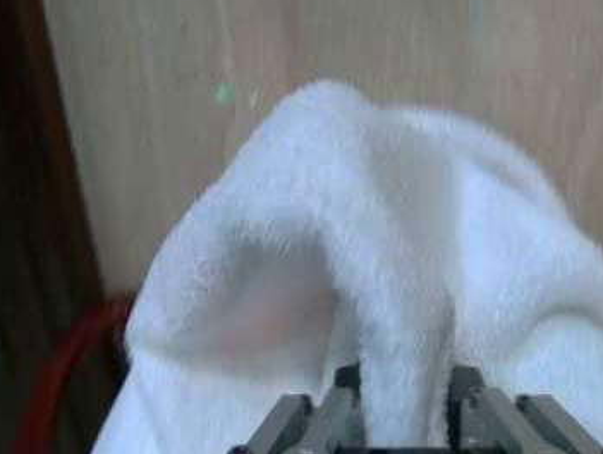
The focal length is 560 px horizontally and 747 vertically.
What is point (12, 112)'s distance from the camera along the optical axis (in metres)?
0.361

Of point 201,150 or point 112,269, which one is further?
point 112,269

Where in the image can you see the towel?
[392, 279]

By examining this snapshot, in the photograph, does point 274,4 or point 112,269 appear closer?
point 274,4

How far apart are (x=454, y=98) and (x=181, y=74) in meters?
0.170

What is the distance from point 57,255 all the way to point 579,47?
1.174 ft

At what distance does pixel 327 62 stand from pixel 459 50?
0.264ft

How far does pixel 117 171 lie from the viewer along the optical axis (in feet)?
1.287

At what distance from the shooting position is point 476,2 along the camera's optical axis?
0.308m

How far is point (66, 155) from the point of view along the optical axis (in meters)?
0.390

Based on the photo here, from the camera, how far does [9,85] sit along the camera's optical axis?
0.354m

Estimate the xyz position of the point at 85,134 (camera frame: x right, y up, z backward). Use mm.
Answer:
(-140, 46, -385)

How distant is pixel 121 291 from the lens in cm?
44.0

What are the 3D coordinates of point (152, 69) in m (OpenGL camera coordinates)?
(-0.091, 0.073, -0.356)

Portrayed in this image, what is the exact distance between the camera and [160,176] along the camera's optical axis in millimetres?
389

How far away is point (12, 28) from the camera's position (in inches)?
13.50

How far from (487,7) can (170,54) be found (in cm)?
19.2

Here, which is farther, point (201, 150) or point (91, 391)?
point (91, 391)
